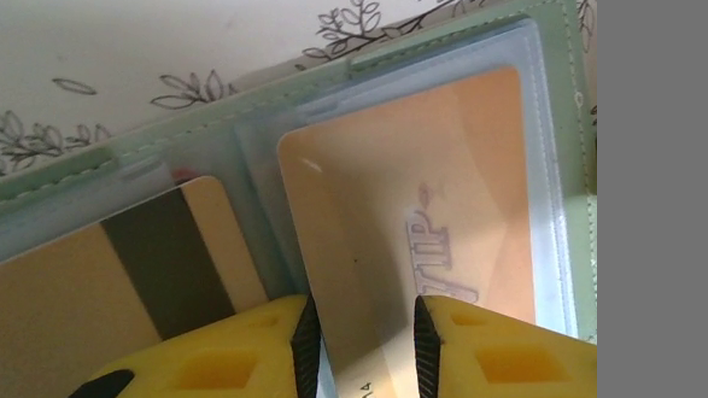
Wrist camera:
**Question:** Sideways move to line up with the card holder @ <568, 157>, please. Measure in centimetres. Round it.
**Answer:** right 5

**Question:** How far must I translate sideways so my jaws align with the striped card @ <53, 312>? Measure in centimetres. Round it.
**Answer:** left 5

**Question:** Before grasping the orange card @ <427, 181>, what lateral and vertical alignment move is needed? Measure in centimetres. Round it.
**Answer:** right 1 / up 2

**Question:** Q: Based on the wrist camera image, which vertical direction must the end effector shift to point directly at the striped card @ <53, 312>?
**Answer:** up

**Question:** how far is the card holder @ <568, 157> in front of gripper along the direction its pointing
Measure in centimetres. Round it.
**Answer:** 4

